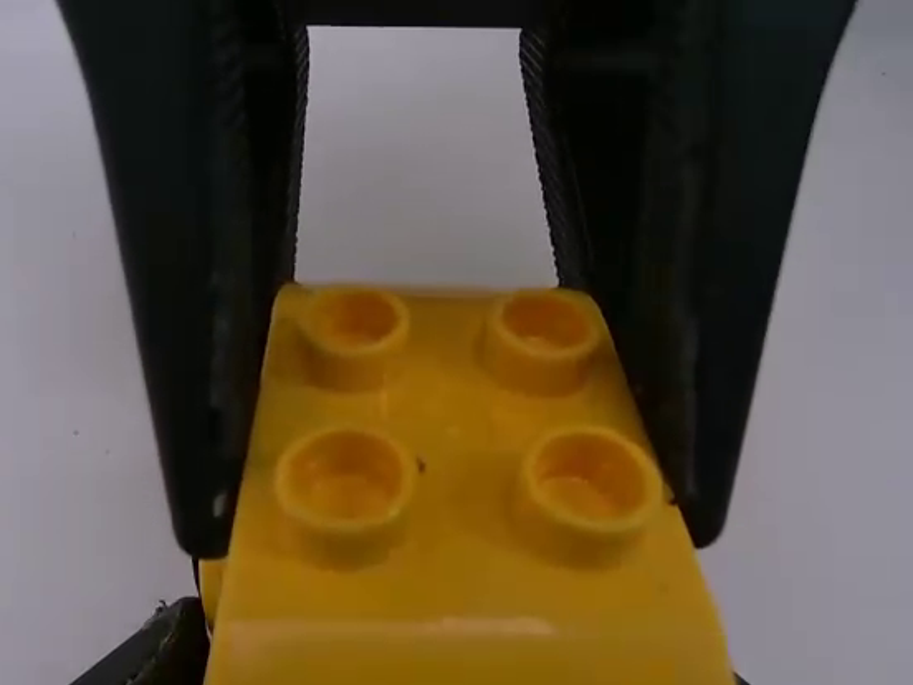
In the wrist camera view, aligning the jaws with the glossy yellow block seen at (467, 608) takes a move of 0.004m right and 0.040m up.
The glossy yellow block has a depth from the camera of 0.044m.
